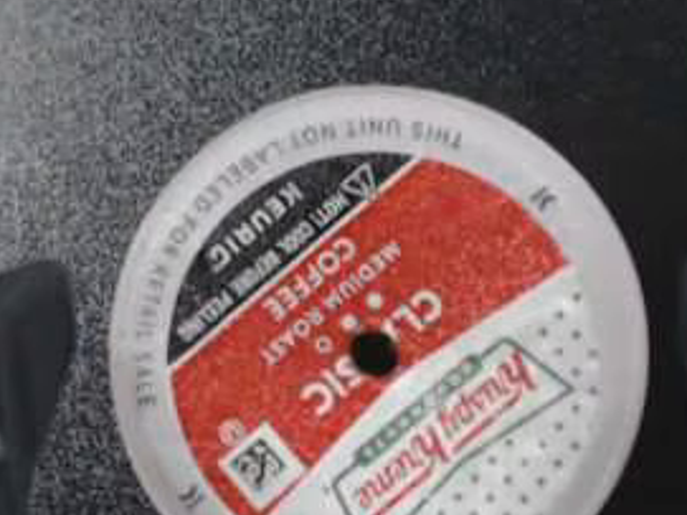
**Give me the depth of the point at (51,171).**
Roughly 191 mm

**Give me the depth of the point at (655,143).**
Roughly 186 mm

**Give me the depth of the point at (315,153).**
Roughly 149 mm

**Give me the depth of the point at (635,422).**
Roughly 148 mm

**Give me the depth of the point at (305,435).**
Roughly 152 mm

**Give me the depth of the point at (678,133).**
Roughly 186 mm

**Estimate, in the real 3D scene, the distance from the point at (315,153) to the point at (614,3).**
Roughly 54 mm

